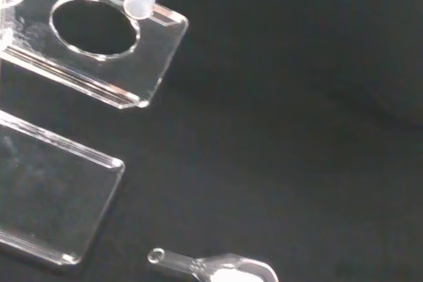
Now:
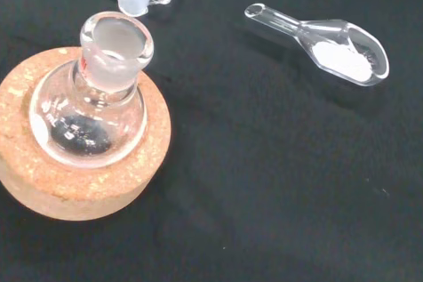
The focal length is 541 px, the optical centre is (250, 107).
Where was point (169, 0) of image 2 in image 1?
[79, 259]
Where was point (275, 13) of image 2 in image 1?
[173, 256]
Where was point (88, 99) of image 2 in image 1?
out of view
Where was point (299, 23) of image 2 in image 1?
[196, 262]
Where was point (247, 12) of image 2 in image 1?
[150, 257]
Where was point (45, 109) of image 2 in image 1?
out of view
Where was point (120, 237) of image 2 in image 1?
out of view
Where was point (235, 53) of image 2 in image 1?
out of view
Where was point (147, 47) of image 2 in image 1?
out of view
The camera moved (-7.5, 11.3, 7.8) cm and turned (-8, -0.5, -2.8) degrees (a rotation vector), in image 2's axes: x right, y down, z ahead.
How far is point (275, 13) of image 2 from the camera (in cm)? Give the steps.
In image 1: (173, 256)
Lens distortion: small
Without the rotation = (173, 256) rotated by (8, 0.5, 2.8) degrees = (175, 173)
Disparity in y = 173 - 13 = 160 px
Pixels from centre = 173 - 107 = 66 px
Depth = (focal length * move down - pixels from centre * move ahead) / disparity = (541 * 11.3 - 66 * 7.8) / 160 = (6113.3 - 514.8) / 160 = 5598.5 / 160 = 35.0 cm
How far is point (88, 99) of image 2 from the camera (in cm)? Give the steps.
In image 1: out of view, so can't triangulate
Depth by eye ~ 22.4 cm
